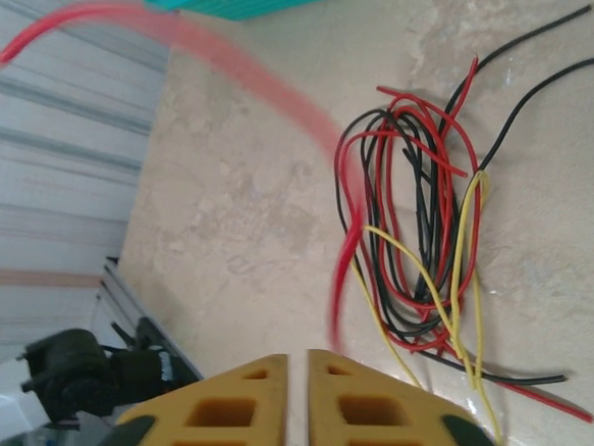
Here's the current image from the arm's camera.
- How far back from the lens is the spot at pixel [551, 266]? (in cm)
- around 21.7 cm
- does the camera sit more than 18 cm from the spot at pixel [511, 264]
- yes
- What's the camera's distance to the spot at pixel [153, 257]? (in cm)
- around 59.3 cm
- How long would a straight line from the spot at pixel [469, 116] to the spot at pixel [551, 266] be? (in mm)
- around 108 mm
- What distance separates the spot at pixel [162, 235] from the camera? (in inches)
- around 22.9 in
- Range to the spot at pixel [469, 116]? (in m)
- around 0.264 m
